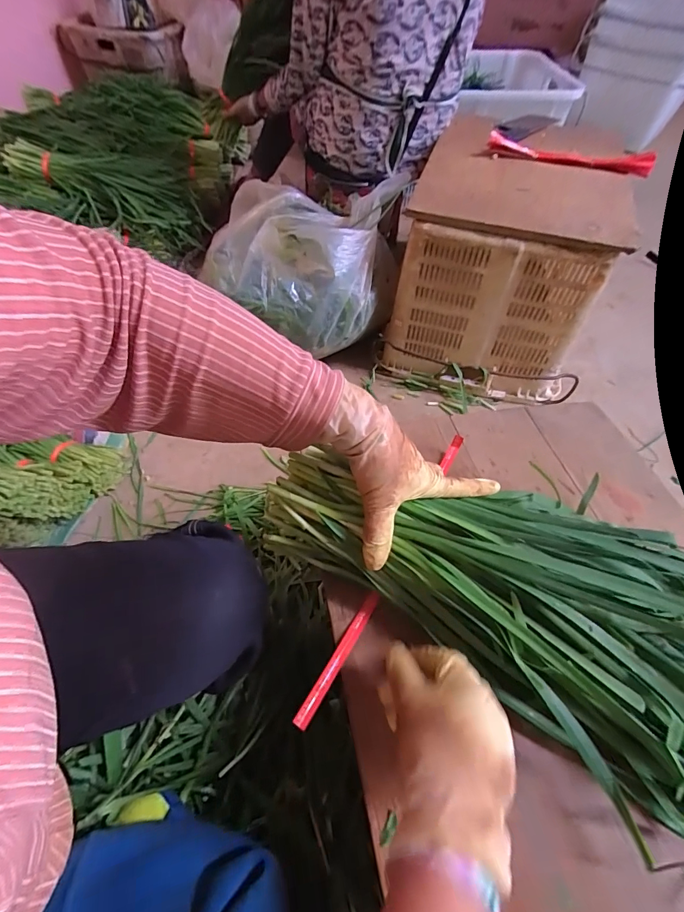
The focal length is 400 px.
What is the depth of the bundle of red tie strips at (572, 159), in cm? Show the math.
Edge pixels: (486, 142), (653, 166)
Real size ≈ 37.2 cm
Size in pixels = √((653 − 486)² + (166 − 142)²) = 169 px
Depth = focal length × real size ÷ size in pixels = 400 × 37.2 ÷ 169 = 88.0 cm
